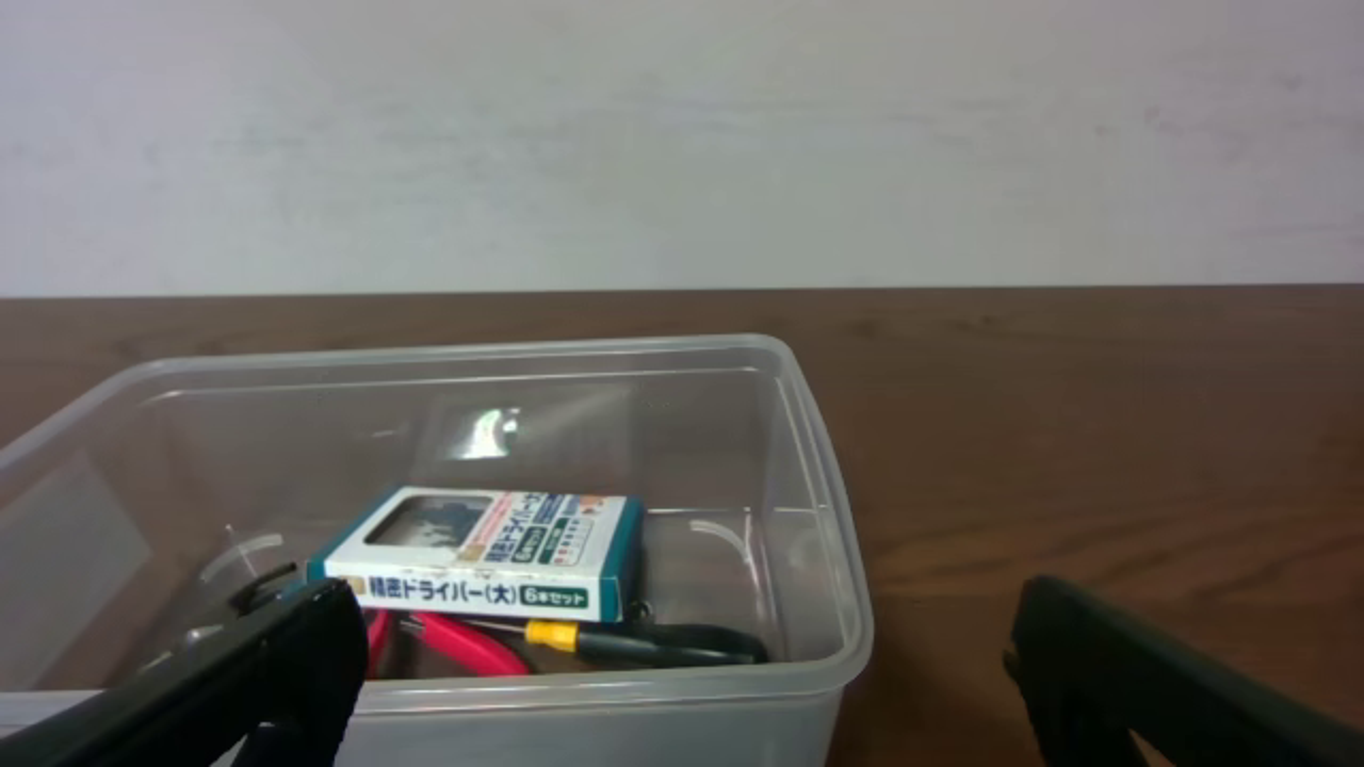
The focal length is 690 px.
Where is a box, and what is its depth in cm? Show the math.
Pixel: (476, 552)
Opposite edges: (330, 544), (636, 561)
Apparent size = √((636 - 330)² + (561 - 544)²) = 306 px
Real size ≈ 13.4 cm
Distance from the camera = focal length · real size / apparent size = 690 · 13.4 / 306 = 30.2 cm
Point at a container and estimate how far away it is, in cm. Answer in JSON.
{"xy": [205, 467], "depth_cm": 34.5}
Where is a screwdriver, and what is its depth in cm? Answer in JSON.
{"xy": [678, 646], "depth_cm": 27.5}
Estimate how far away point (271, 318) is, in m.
0.610
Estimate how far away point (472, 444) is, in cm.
34.9
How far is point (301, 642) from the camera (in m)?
0.083
